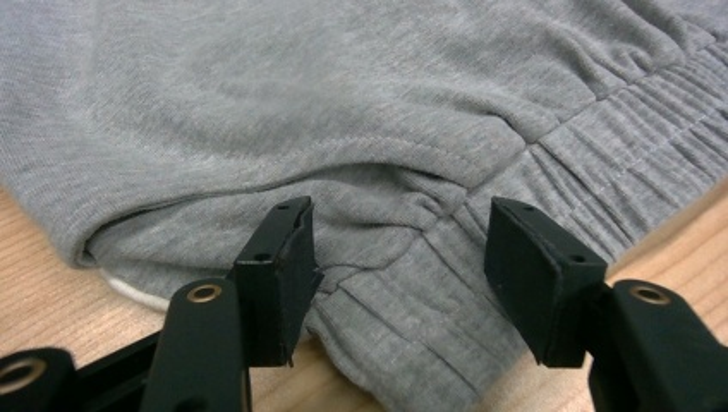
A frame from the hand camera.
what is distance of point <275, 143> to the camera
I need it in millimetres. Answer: 116 mm.
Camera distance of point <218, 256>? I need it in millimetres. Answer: 93 mm.
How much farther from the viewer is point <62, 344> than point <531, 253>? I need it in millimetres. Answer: 20 mm.
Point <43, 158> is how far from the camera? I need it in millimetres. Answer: 105 mm.
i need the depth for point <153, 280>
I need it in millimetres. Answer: 92 mm.
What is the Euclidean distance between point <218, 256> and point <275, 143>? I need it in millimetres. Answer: 40 mm.
